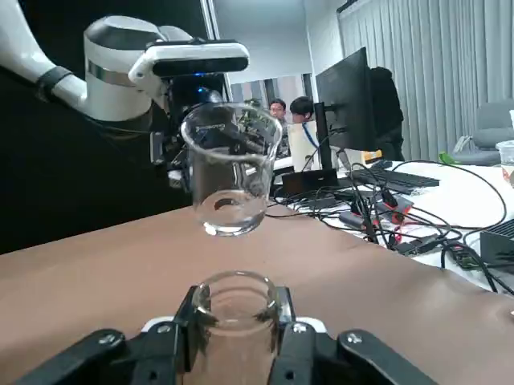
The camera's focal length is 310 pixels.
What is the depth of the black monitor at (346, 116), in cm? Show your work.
Physical size ≈ 30.6 cm
Opposite edges: (341, 60), (350, 148)
Size in pixels = √((350 − 341)² + (148 − 60)²) = 88 px
Depth = focal length × physical size / size in pixels = 310 × 30.6 / 88 = 107.8 cm
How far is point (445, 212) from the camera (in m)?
0.716
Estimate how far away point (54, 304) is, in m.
0.639
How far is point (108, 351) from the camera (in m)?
0.099
